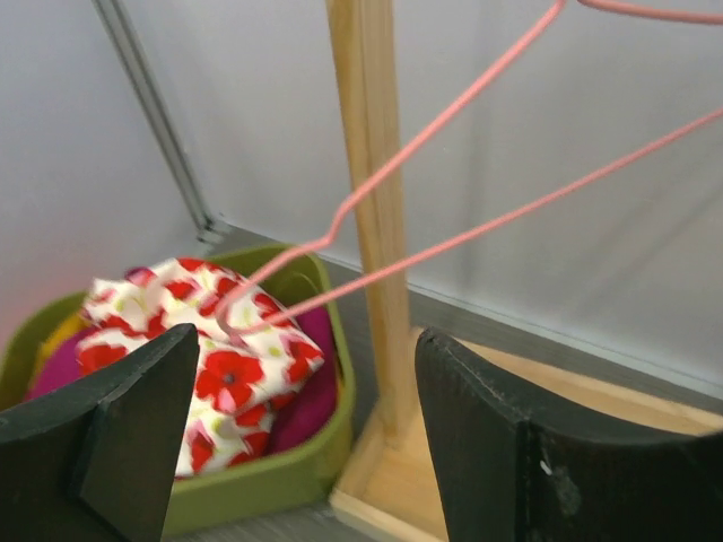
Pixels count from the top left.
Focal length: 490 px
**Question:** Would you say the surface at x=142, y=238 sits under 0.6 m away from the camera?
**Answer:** no

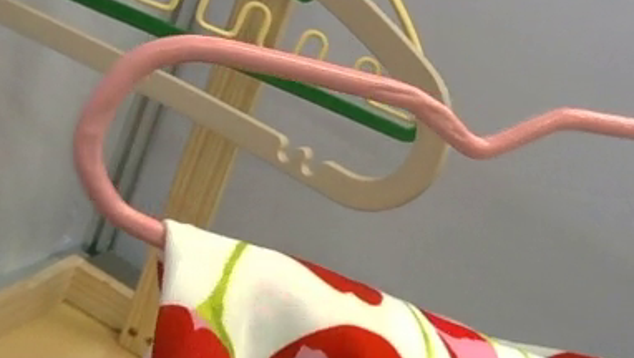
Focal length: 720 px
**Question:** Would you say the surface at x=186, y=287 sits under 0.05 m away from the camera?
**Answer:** no

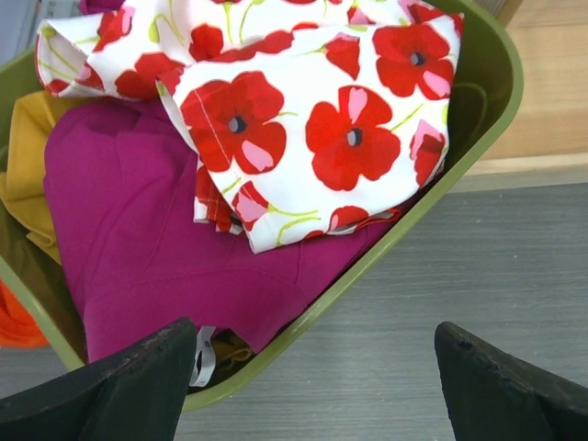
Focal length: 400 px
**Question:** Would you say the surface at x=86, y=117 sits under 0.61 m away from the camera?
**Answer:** yes

